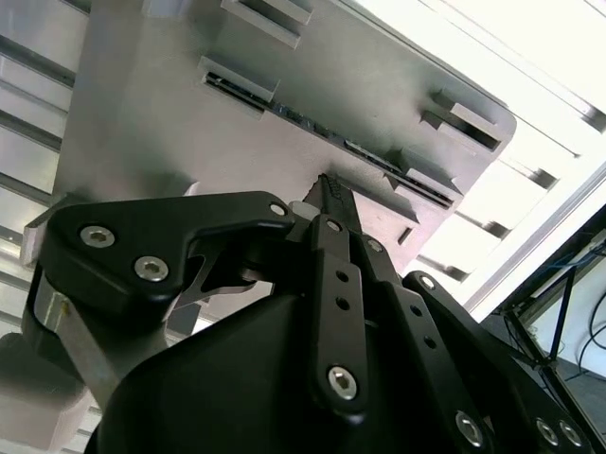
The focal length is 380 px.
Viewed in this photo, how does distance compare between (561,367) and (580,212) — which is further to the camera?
(561,367)

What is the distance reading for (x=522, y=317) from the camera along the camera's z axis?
1.189 metres

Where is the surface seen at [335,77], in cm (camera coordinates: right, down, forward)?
(1.7, -7.4, 18.8)

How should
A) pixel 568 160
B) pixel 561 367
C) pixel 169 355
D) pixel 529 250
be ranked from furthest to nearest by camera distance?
1. pixel 561 367
2. pixel 529 250
3. pixel 568 160
4. pixel 169 355

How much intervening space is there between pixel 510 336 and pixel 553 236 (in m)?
1.129

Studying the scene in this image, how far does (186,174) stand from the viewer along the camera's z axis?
0.215 meters

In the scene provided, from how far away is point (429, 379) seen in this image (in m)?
0.074

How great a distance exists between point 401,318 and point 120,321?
6.2 cm

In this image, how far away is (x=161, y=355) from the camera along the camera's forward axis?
0.065m

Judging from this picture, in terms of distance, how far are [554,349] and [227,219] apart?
1224 mm

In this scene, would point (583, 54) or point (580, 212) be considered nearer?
point (583, 54)

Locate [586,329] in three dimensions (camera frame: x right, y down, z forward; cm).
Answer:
(94.7, 35.2, 123.3)

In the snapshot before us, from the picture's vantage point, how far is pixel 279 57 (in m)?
0.184

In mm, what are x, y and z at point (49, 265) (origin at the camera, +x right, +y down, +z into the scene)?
(-51, 8, 74)

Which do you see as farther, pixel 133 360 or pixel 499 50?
pixel 499 50

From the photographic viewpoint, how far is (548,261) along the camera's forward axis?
111.0 centimetres

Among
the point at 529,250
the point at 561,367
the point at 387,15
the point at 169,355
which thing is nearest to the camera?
the point at 169,355

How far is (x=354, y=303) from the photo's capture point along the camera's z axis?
0.088 meters

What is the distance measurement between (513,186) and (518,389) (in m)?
0.165

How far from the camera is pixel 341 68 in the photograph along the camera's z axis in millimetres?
186

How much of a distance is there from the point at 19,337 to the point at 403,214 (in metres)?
0.180

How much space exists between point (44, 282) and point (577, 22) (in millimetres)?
238

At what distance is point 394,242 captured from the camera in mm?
229
